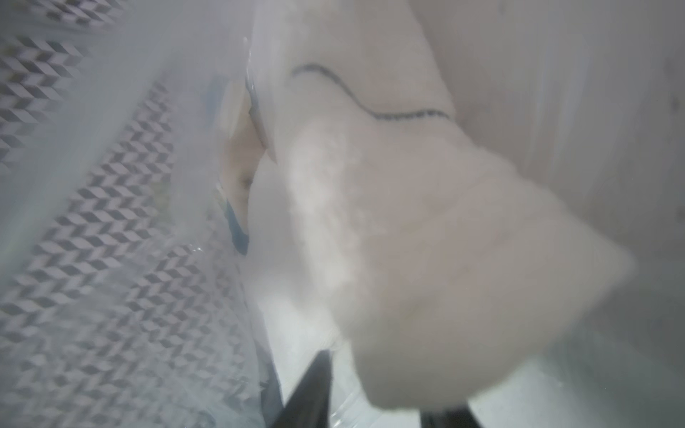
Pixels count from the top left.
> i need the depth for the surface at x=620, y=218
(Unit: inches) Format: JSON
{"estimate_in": 2.4}
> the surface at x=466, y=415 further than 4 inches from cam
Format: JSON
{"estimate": false}
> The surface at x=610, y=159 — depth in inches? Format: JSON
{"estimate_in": 2.4}
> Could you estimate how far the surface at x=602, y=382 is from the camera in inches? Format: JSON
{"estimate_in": 2.7}
